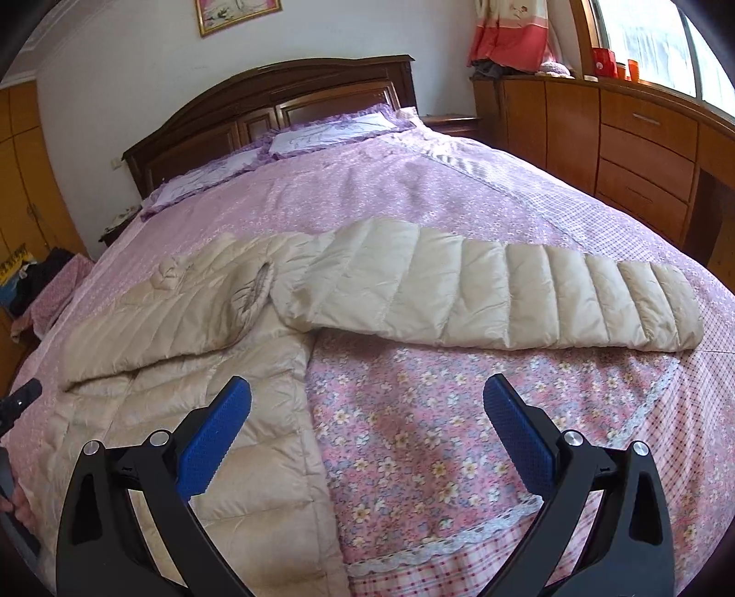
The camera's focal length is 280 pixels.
The z-distance from the camera to the point at (471, 340) is 19.0 centimeters.
The z-distance from the camera to the point at (331, 491) is 13.9 centimeters.
The depth of the point at (297, 119) is 143.8 centimeters.
